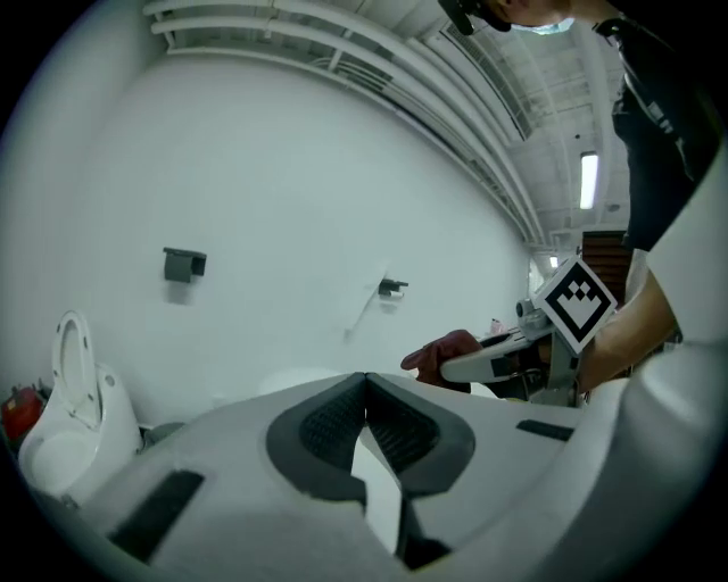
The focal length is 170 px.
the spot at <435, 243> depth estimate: 135.7 cm
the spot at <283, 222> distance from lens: 78.9 cm
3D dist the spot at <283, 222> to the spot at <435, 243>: 115.5 cm
